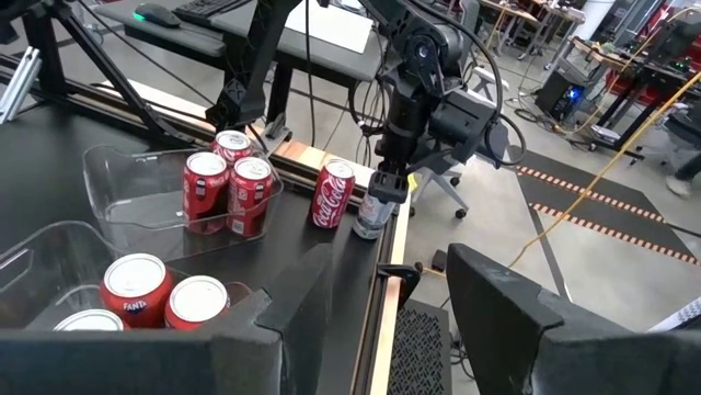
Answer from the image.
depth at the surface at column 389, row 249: 0.7 meters.
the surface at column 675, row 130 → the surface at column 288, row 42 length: 4.8 meters.
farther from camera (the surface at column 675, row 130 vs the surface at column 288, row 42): The surface at column 675, row 130.
